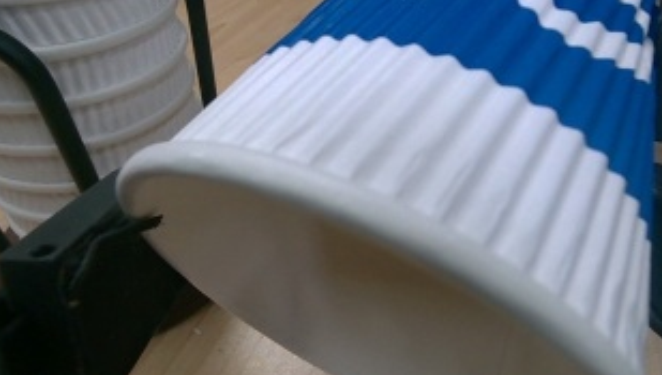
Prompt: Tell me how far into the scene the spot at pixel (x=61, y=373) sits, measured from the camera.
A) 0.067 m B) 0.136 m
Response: A

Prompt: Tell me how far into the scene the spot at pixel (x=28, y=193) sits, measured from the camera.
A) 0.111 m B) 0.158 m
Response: B

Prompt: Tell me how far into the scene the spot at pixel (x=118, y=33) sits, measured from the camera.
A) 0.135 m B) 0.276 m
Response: A

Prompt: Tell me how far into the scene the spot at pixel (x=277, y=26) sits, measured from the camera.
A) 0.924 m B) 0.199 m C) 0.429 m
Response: C

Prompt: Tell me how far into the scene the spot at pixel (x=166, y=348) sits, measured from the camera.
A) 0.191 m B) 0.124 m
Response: A

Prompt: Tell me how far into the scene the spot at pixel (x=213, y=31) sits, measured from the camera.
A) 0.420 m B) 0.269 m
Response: A

